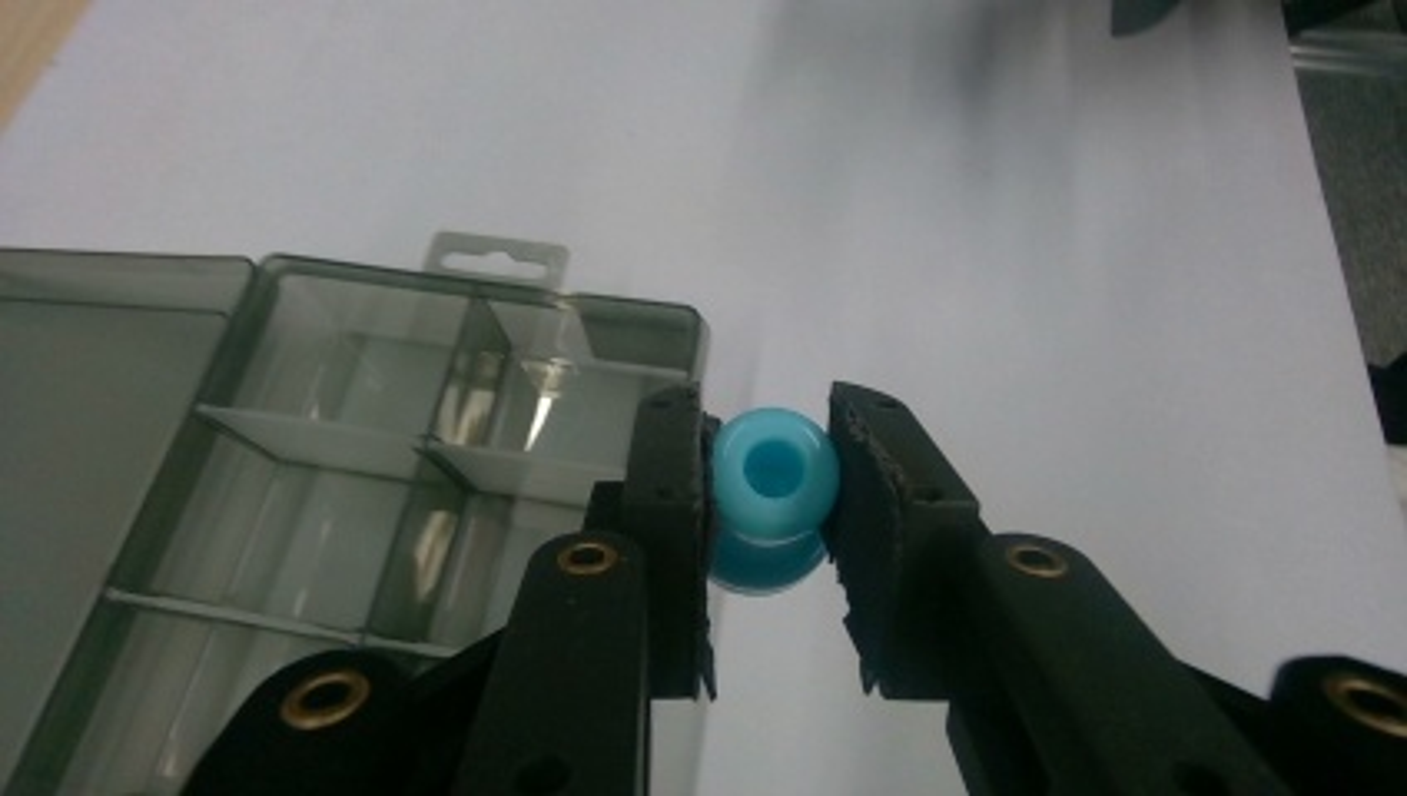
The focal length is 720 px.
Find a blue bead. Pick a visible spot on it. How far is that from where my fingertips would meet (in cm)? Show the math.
Where the fingertips would meet: at (765, 446), depth ~ 11.4 cm
Blue bead: at (774, 456), depth ~ 9.9 cm
Ahead = object depth - fingertip depth = 9.9 - 11.4 = -1.5 cm
Right of the fingertips ~ 0.0 cm
Down from the fingertips ~ 0.0 cm
Straight-line distance = sqrt(ahead**2 + right**2 + down**2) = sqrt((-1.5)**2 + 0.0**2 + 0.0**2) = 1.5 cm
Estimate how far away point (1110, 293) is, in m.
0.248
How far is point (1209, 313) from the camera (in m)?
0.245
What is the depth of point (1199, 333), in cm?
24.2
